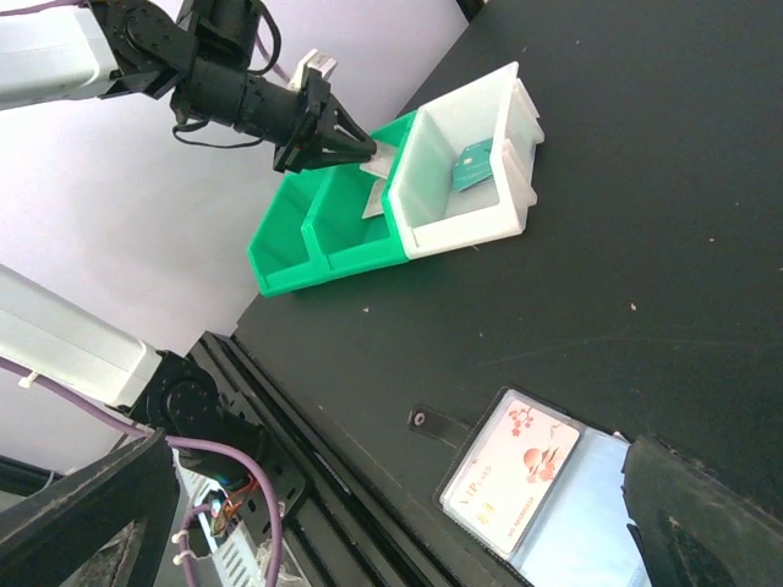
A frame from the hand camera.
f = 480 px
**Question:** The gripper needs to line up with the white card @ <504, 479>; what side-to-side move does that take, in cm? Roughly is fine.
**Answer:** 7 cm to the right

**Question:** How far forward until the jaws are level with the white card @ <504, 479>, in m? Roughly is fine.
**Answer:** 0.16 m

